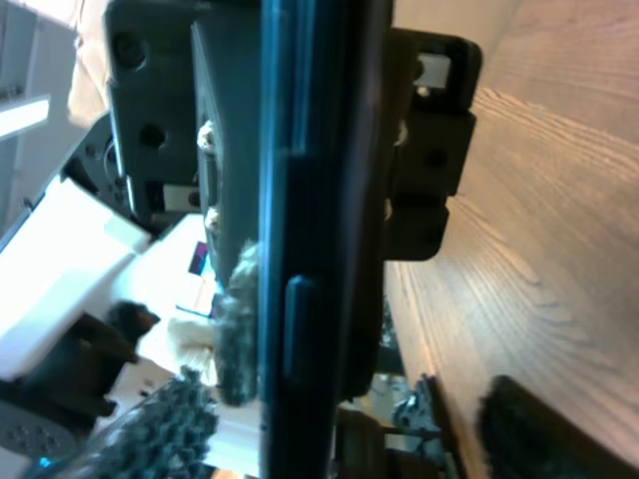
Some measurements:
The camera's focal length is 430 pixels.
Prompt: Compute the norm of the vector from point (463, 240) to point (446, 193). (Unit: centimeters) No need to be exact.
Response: Approx. 52 cm

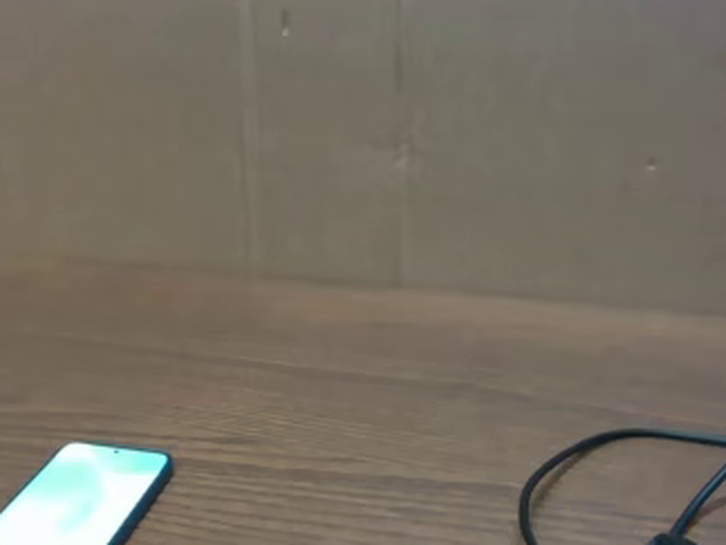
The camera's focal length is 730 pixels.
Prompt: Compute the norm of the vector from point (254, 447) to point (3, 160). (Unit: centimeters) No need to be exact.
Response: Approx. 50 cm

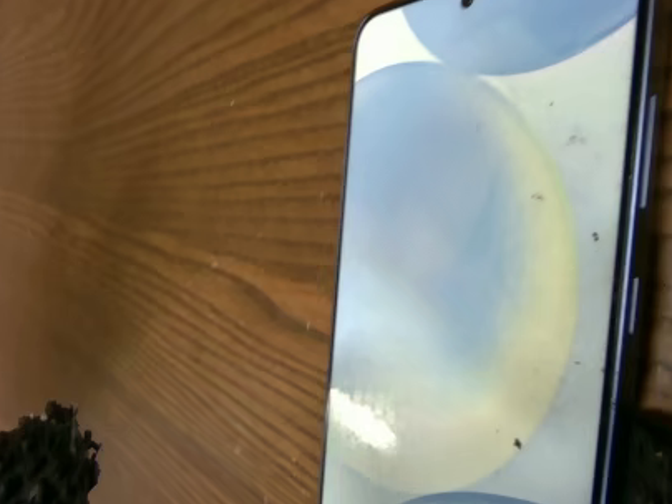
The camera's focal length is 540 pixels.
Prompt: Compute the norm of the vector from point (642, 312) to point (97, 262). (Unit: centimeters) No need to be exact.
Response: Approx. 26 cm

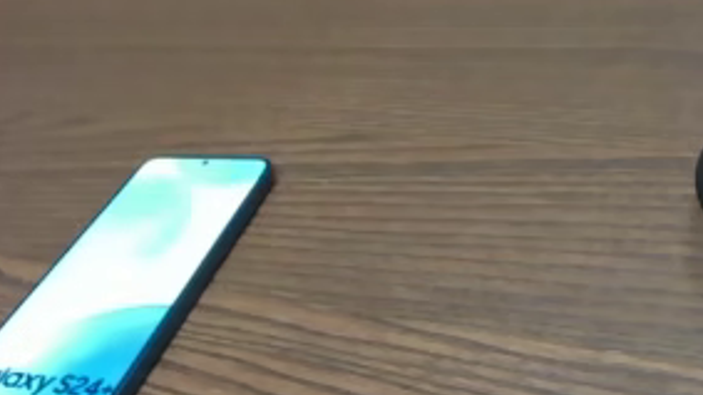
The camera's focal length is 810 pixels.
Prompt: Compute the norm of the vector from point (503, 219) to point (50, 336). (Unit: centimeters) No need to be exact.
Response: Approx. 19 cm

